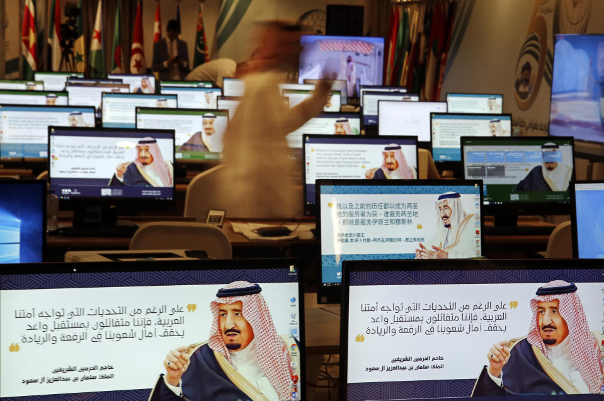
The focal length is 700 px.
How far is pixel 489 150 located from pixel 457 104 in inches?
159

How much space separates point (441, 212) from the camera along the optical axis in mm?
2752

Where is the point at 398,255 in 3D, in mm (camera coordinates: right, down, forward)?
(375, 213, 2721)

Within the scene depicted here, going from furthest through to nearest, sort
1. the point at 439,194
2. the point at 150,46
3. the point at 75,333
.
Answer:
the point at 150,46 → the point at 439,194 → the point at 75,333

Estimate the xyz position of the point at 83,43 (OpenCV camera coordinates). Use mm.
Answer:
(-4140, -2971, 13258)

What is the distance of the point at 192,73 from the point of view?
12.2 metres

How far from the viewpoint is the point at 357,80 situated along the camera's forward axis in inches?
538

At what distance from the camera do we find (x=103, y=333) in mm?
1369

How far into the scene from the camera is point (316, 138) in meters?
4.31

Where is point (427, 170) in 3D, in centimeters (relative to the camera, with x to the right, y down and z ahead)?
(99, -24, 554)

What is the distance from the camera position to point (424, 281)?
1.50m

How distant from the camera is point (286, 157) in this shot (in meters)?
3.83

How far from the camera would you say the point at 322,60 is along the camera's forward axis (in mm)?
13492

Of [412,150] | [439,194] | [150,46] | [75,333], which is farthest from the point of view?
[150,46]

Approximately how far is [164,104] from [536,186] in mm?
4426

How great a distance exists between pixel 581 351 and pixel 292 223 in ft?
10.8

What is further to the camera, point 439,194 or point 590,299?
point 439,194

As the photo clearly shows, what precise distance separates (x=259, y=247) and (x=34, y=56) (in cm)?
940

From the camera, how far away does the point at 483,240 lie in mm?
2857

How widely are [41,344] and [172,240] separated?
1884 mm

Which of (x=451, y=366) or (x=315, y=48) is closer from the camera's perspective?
(x=451, y=366)

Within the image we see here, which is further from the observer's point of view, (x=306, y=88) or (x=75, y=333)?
(x=306, y=88)

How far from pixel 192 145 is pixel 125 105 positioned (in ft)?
4.40
